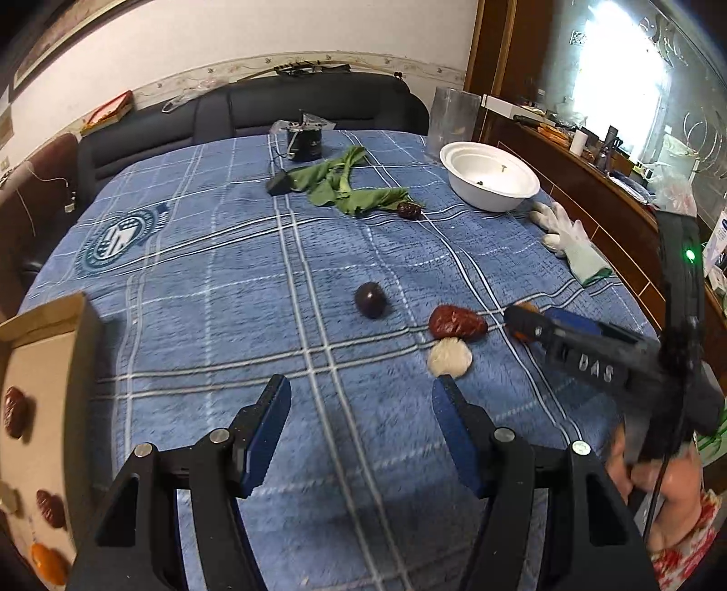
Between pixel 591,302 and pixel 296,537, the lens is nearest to pixel 296,537.
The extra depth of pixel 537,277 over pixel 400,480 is 5 in.
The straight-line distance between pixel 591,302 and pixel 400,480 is 10 in.
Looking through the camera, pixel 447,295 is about 9 in away.
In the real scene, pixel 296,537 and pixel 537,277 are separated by 13 in, point to point.
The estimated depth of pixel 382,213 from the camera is 12 in.
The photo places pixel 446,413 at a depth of 4 in.
